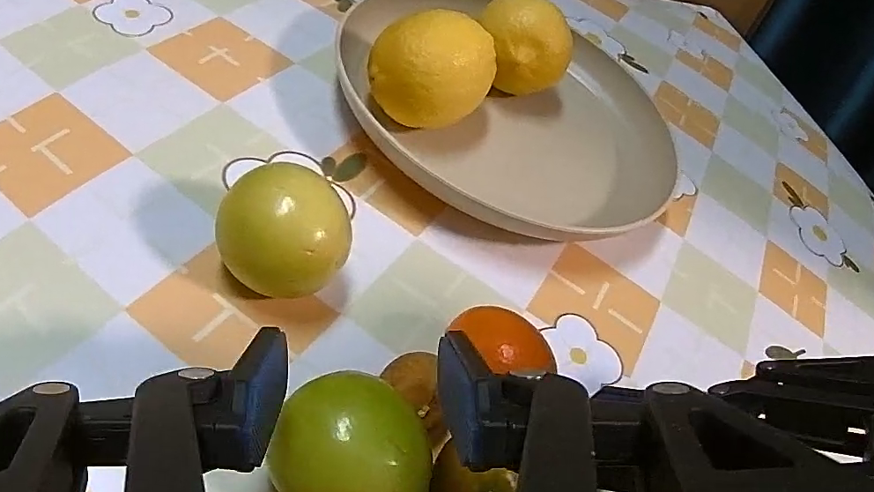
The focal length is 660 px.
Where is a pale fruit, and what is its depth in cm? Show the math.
Location: (284, 229)
Edge pixels: (215, 219), (352, 230)
Apparent size = sqrt((352 - 215)**2 + (230 - 219)**2) = 137 px
Physical size ~ 4.7 cm
Distance from the camera = focal length * physical size / apparent size = 660 * 4.7 / 137 = 22.6 cm
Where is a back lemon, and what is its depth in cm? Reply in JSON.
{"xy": [526, 44], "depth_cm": 32.8}
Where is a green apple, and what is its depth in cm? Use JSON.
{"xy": [348, 461], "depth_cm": 16.2}
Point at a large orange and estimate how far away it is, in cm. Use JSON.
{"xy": [502, 341], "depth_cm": 21.3}
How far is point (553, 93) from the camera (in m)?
0.381
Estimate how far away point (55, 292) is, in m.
0.216
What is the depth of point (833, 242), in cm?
37.6
